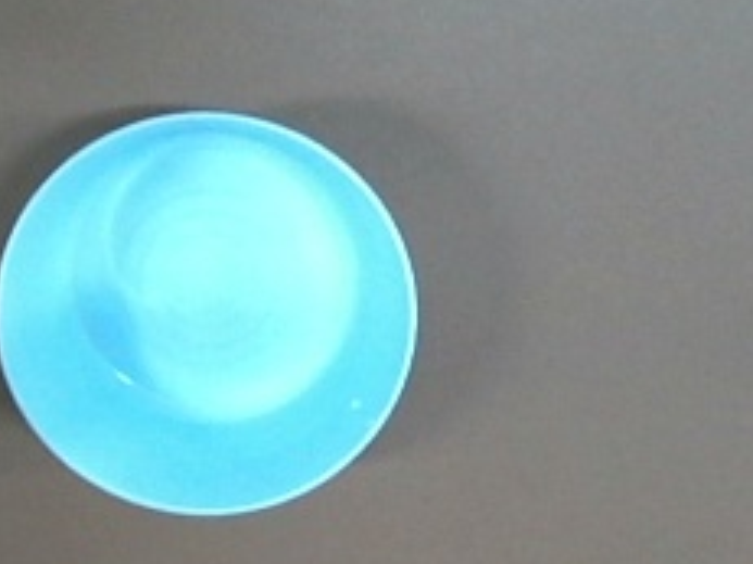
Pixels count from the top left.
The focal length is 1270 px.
Can you tell whether the light blue plastic bowl is broader than 260 millimeters?
no
What distance is the light blue plastic bowl from the camera at, in millimetres?
391 millimeters
